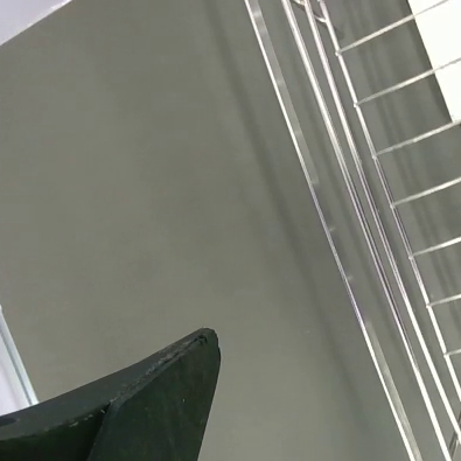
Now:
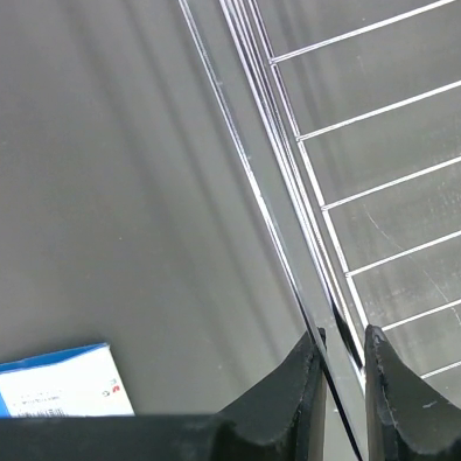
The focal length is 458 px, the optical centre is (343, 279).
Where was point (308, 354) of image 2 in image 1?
on the gripper
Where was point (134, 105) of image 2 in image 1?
[393, 356]
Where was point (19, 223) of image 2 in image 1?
[313, 423]
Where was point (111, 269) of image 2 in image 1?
[367, 458]
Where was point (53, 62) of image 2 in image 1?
[346, 330]
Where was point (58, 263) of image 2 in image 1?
[334, 451]
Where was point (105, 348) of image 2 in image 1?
out of view
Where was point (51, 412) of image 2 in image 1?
out of view
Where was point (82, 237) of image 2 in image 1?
[350, 436]
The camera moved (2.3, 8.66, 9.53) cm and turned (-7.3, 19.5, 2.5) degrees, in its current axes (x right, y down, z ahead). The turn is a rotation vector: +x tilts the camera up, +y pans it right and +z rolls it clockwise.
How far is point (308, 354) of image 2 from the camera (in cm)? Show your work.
Match in image 1: it moves with the camera, so can't triangulate
Estimated depth ≈ 11.6 cm
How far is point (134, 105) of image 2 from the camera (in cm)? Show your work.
Match in image 1: (393, 356)
Lens distortion: small
Without the rotation = (393, 356) rotated by (7.3, -19.5, -2.5) degrees = (237, 299)
Shift in y = 299 − 105 = 194 px
Pixels from centre = 299 − 279 = 20 px
Depth = (focal length × move down − pixels from centre × move ahead) / shift = (458 × 8.66 − 20 × 9.53) / 194 = (3966.28 − 190.6) / 194 = 3775.68 / 194 = 19.5 cm
